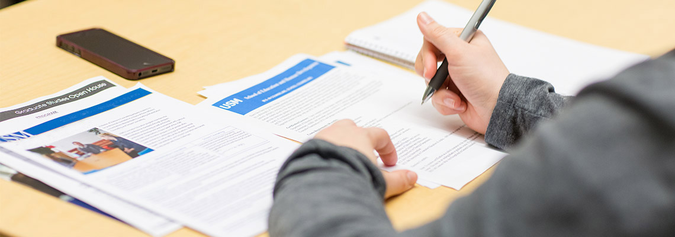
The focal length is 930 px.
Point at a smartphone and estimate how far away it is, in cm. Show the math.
Pixel: (115, 54)
Edges: (56, 37), (172, 70)
Span in pixels = √((172 - 56)² + (70 - 37)²) = 121 px
Real span ≈ 10.5 cm
Depth = focal length × real span / span in pixels = 930 × 10.5 / 121 = 80.7 cm
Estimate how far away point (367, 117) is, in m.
0.752
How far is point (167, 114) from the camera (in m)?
0.717
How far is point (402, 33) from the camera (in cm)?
92.6
